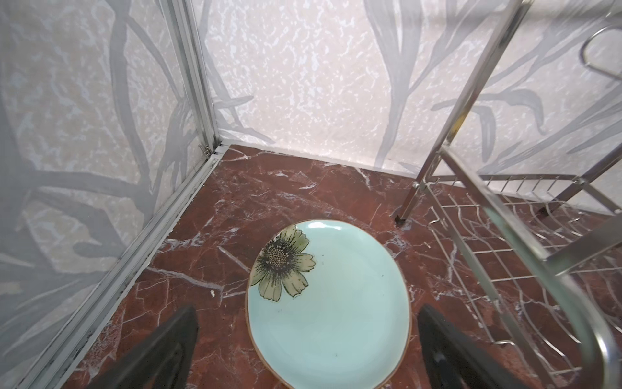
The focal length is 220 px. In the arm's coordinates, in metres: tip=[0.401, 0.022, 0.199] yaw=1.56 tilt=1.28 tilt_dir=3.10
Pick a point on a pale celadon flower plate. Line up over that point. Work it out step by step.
Pale celadon flower plate: at (329, 320)
Where the gripper would land: below the image
Gap right in the image ≈ 0.046 m
Gap up in the image ≈ 0.058 m
Image right, in the arm's axes = (cos(yaw), sin(yaw)) = (cos(1.56), sin(1.56)) = (0.011, 1.000)
Image up, in the arm's axes = (-sin(yaw), cos(yaw)) = (-1.000, 0.011)
Move = gap right · image right + gap up · image up = 0.046 · (0.011, 1.000) + 0.058 · (-1.000, 0.011) = (-0.057, 0.047) m
Goal = tip + move = (0.401, 0.022) + (-0.057, 0.047) = (0.344, 0.069) m
Length of the move = √((-0.057)² + 0.047²) = 0.074 m
Lined up before the move (within 0.02 m)? 0.074 ≥ 0.02, so no
